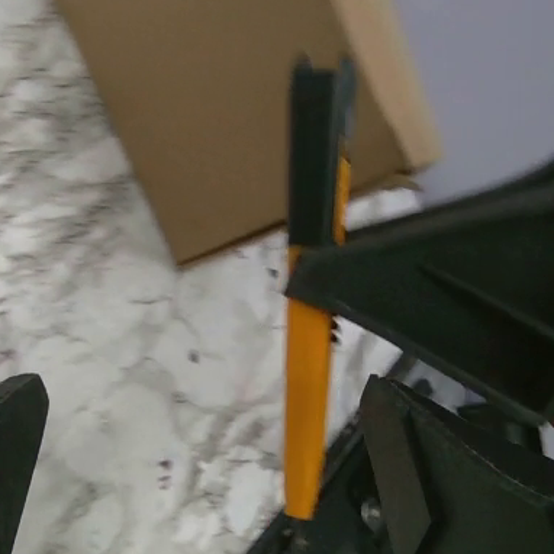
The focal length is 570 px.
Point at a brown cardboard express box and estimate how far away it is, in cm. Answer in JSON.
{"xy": [192, 47], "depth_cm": 33.7}
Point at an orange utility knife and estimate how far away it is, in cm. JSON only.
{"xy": [321, 93], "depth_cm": 15.9}
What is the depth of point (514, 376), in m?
0.161
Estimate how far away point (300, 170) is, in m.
0.167
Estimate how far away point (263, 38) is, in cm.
30.9
